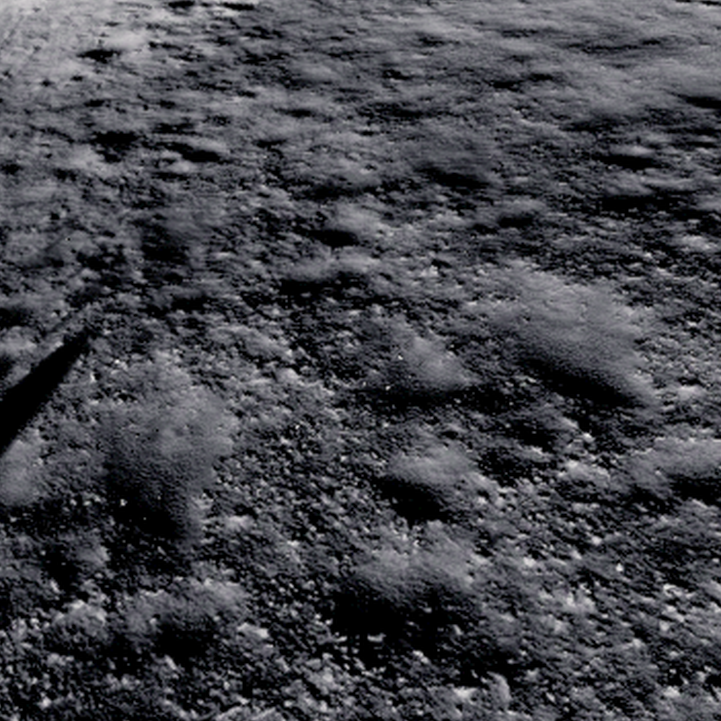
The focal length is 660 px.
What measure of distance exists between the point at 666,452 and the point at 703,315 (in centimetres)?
176

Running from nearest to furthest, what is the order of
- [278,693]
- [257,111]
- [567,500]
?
[278,693], [567,500], [257,111]

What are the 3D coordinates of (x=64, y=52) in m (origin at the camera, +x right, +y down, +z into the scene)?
(-7.37, -7.77, 16.74)

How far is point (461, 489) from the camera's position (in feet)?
18.2

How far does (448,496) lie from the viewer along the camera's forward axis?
218 inches

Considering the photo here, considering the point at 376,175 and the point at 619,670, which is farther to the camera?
the point at 376,175

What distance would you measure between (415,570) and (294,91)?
32.4 feet

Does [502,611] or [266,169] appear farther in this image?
[266,169]

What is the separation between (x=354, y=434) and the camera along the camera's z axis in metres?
6.18

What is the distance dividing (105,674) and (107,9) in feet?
62.8

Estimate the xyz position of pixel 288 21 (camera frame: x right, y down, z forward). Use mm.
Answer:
(-1649, -7980, 15232)

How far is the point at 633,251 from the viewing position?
7210 mm

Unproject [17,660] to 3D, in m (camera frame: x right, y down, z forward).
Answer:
(-2.52, 2.21, 5.19)

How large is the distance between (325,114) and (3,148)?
638cm

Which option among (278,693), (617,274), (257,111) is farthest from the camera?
(257,111)

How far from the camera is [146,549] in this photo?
224 inches

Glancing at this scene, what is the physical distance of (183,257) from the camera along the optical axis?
347 inches

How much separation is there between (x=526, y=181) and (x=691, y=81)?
3.72 metres

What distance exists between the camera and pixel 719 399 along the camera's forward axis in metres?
5.60

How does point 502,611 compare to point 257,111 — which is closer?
point 502,611

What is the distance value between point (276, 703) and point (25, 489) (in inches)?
130

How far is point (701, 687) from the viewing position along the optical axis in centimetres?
413

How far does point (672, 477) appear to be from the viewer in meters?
5.20
